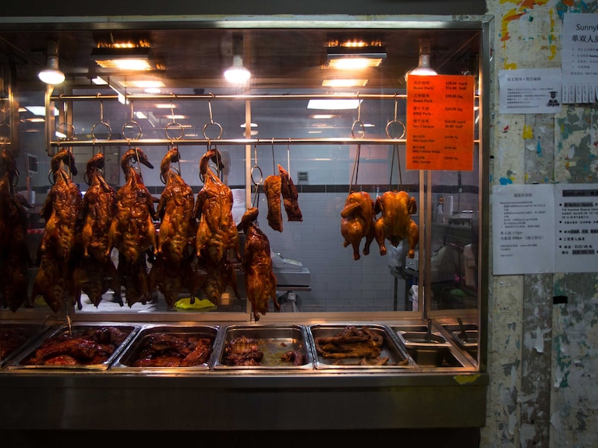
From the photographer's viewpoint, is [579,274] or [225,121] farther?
[225,121]

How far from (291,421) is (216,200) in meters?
1.30

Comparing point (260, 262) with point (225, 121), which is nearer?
point (260, 262)

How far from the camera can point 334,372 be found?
2.30m

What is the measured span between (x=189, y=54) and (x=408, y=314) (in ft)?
7.70

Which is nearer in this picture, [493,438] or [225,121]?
[493,438]

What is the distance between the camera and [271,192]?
263cm

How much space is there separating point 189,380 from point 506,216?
1.93m

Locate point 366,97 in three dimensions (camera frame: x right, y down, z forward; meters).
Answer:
(0.43, -0.81, 2.73)

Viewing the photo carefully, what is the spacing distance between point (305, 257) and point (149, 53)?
6.01 ft

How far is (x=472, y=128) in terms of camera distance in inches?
92.7

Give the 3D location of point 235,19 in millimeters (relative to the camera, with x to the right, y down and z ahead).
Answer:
(-349, -1119, 2343)

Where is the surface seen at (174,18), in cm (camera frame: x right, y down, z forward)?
(-69, -114, 238)

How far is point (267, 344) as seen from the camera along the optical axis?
9.72 ft

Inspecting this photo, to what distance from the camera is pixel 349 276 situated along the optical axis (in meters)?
3.45

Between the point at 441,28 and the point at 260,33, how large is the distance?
96 centimetres

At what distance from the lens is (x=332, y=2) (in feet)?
7.89

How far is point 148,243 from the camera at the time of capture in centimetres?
256

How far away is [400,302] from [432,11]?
1.96m

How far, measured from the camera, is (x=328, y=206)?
3.30 meters

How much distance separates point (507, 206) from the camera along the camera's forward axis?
237cm
